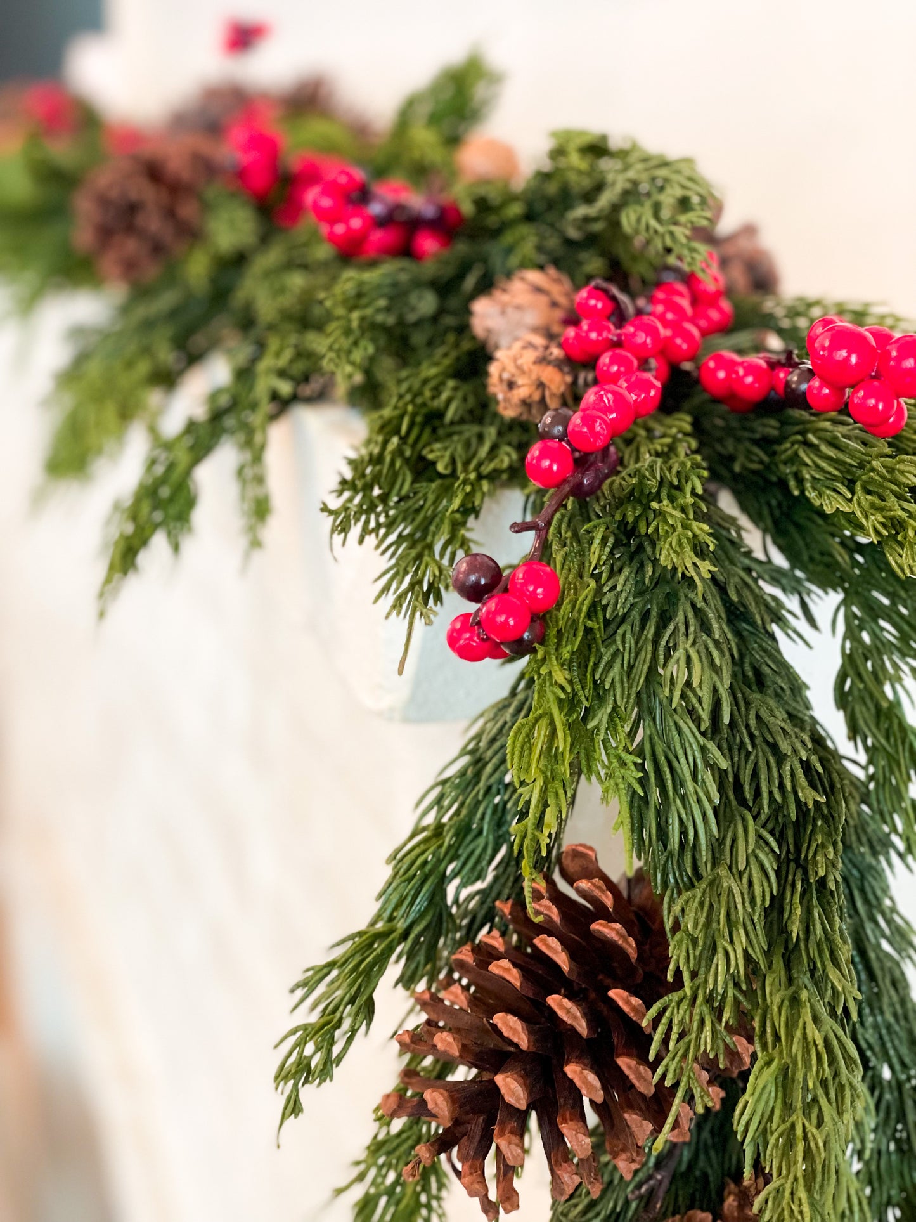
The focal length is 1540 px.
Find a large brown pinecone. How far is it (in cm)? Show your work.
Location: (144, 205)
Edges: (93, 258), (214, 138)
Apparent span = sqrt((214 - 93)^2 + (258 - 138)^2) = 170 px
Actual span: about 7.6 cm
Depth = focal length * actual span / apparent span = 1540 * 7.6 / 170 = 68.8 cm
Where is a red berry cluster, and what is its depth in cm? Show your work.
Location: (650, 320)
Edges: (563, 344), (727, 300)
Apparent span = sqrt((727 - 563)^2 + (344 - 300)^2) = 170 px
Actual span: about 4.8 cm
Depth = focal length * actual span / apparent span = 1540 * 4.8 / 170 = 43.5 cm
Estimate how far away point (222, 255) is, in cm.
64.7
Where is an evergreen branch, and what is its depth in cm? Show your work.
Location: (416, 903)
Edges: (281, 1123), (527, 683)
Apparent span = sqrt((527 - 281)^2 + (1123 - 683)^2) = 504 px
Actual span: about 12.9 cm
Depth = focal length * actual span / apparent span = 1540 * 12.9 / 504 = 39.4 cm
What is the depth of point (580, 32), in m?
0.687
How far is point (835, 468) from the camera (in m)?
0.386
